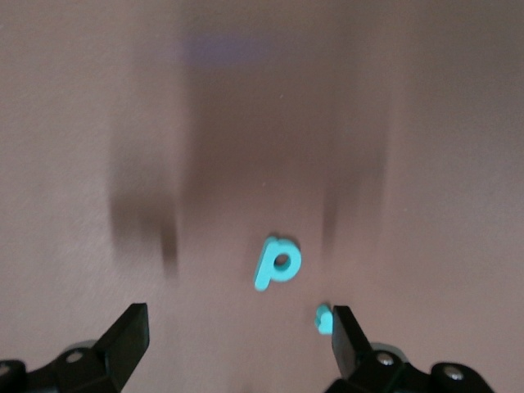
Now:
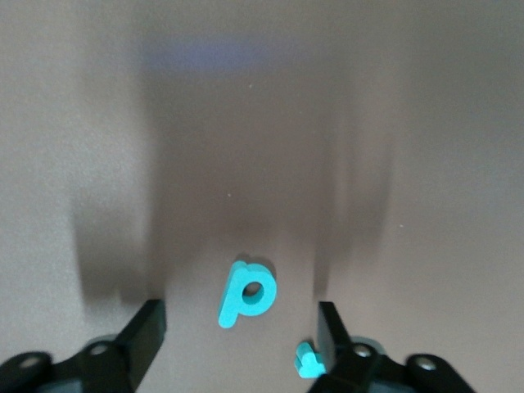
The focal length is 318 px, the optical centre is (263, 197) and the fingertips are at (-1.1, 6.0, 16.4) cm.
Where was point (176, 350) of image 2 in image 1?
[218, 307]
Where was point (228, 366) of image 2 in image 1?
[260, 322]
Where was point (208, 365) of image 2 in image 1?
[245, 320]
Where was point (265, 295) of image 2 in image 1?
[292, 265]
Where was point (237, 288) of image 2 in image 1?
[270, 258]
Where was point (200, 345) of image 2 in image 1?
[238, 304]
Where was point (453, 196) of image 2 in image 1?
[451, 183]
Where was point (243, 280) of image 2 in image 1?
[274, 252]
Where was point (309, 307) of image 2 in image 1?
[326, 275]
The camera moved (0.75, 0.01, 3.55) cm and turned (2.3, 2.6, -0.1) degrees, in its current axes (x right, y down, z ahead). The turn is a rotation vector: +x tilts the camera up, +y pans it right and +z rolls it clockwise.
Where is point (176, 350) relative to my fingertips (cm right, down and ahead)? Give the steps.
In image 1: (218, 307)
Lens distortion: small
Without the rotation = (218, 307) rotated by (-2.3, -2.6, 0.1) degrees = (202, 322)
Shift in y = 322 - 350 = -28 px
Pixels from centre = 322 - 197 = 125 px
Depth = (focal length × move down - pixels from centre × move ahead) / shift = (318 × 0.01 - 125 × 3.55) / (-28) = (3.18 - 443.75) / (-28) = -440.57 / (-28) = 15.7 cm
Right of the camera = (x - centre x) × depth / focal length = (176 - 263) × 15.7 / 318 = -4.3 cm
Down from the camera = (y - centre y) × depth / focal length = (350 - 197) × 15.7 / 318 = 7.6 cm
From the fingertips = (right, down, depth) - fingertips = (-4.3, 7.6, 15.7) - (-1.1, 6.0, 16.4) = (-3.2, 1.6, -0.7) cm
Between the fingers? maybe
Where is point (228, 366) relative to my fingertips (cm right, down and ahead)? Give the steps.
In image 1: (260, 322)
Lens distortion: small
Without the rotation = (260, 322) rotated by (-2.3, -2.6, 0.1) degrees = (245, 337)
Shift in y = 337 - 366 = -29 px
Pixels from centre = 337 - 197 = 140 px
Depth = (focal length × move down - pixels from centre × move ahead) / shift = (318 × 0.01 - 140 × 3.55) / (-29) = (3.18 - 497) / (-29) = -493.82 / (-29) = 17.0 cm
Right of the camera = (x - centre x) × depth / focal length = (228 - 263) × 17.0 / 318 = -1.9 cm
Down from the camera = (y - centre y) × depth / focal length = (366 - 197) × 17.0 / 318 = 9.0 cm
From the fingertips = (right, down, depth) - fingertips = (-1.9, 9.0, 17.0) - (-1.1, 6.0, 16.4) = (-0.8, 3.0, 0.6) cm
Between the fingers? no
